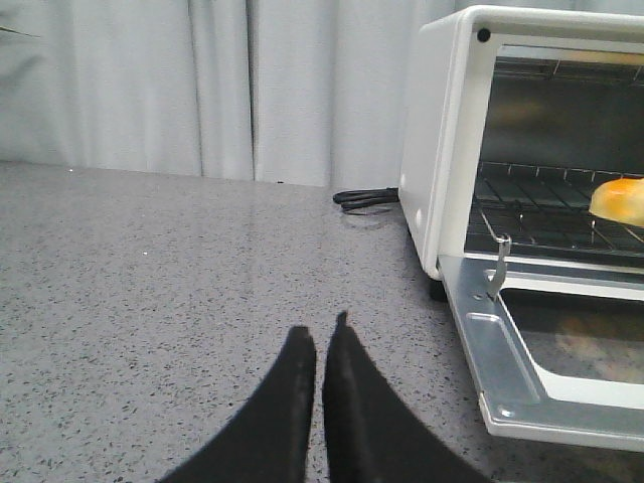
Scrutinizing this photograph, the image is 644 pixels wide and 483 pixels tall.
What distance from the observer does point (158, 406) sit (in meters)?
0.246

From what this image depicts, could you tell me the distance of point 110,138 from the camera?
66.6 centimetres

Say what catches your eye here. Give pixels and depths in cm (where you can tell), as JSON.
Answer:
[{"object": "black power cord", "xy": [367, 197]}, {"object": "oven", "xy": [443, 141], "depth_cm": 31.6}]

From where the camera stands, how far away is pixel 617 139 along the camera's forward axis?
0.498m

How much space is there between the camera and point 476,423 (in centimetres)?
24.9

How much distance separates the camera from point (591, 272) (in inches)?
13.38

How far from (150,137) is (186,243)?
0.881ft

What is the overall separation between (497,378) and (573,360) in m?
0.122

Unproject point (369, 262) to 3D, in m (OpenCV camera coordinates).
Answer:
(0.041, 0.036, 0.435)

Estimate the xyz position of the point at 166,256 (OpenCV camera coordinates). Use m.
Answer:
(-0.132, 0.029, 0.419)

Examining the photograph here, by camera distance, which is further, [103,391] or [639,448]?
[103,391]

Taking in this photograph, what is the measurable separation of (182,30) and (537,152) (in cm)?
44.0

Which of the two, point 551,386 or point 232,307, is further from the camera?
point 232,307

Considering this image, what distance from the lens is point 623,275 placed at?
1.113 feet

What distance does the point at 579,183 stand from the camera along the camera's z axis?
53.5 centimetres

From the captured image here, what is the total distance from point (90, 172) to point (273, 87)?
0.267 meters

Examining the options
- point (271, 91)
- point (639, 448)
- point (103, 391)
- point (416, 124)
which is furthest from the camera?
point (271, 91)

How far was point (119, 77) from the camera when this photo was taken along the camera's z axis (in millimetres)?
638
